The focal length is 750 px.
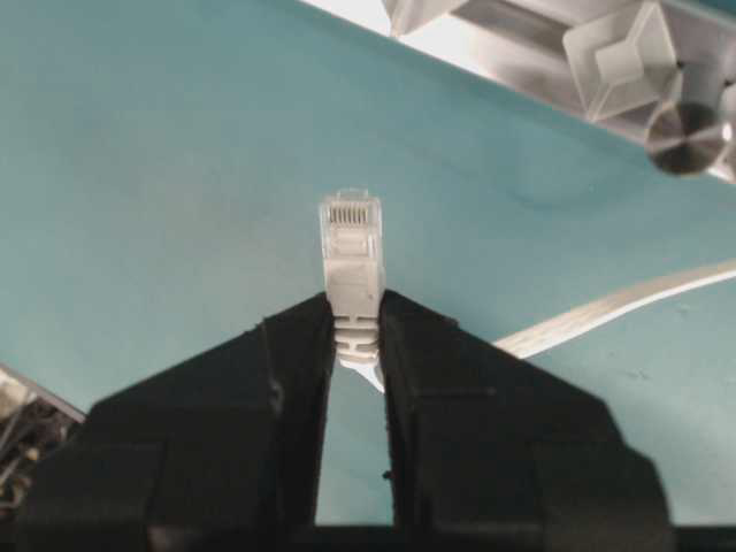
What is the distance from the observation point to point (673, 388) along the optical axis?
20.9cm

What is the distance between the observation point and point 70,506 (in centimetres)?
6.9

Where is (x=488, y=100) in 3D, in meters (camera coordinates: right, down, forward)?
(0.034, -0.050, 0.203)

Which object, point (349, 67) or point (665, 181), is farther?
point (349, 67)

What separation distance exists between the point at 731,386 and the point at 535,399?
5.42 inches

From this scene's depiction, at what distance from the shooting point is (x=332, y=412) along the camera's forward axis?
0.26m

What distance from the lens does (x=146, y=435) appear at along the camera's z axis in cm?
7.9

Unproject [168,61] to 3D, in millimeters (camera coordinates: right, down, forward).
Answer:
(-63, -73, 243)

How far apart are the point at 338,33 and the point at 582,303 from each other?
0.340 feet

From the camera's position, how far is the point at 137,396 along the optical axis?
0.09m

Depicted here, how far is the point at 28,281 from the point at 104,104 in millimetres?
92

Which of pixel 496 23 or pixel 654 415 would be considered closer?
pixel 496 23

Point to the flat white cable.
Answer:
(621, 304)

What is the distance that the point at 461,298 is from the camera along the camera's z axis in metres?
0.23

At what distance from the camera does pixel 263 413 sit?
0.08 meters

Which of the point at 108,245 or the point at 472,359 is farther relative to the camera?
the point at 108,245

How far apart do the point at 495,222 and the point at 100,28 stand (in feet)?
0.48

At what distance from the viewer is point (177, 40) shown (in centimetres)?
23.9
